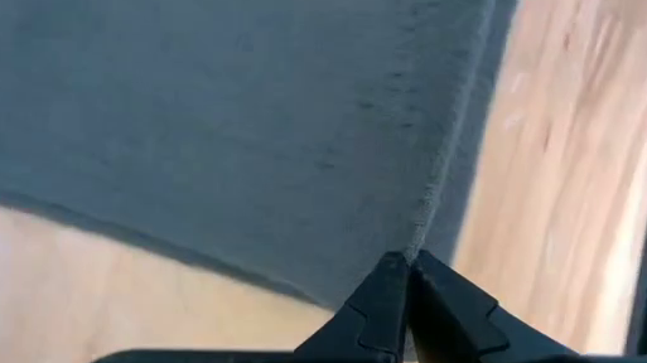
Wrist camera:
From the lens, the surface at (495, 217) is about 18.4 centimeters away.
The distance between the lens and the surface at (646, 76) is 20.6 centimeters.
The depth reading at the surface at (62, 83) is 17.0 centimeters.
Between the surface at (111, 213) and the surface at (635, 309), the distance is 24.2 centimeters.
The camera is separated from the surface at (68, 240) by 16.4 centimeters.
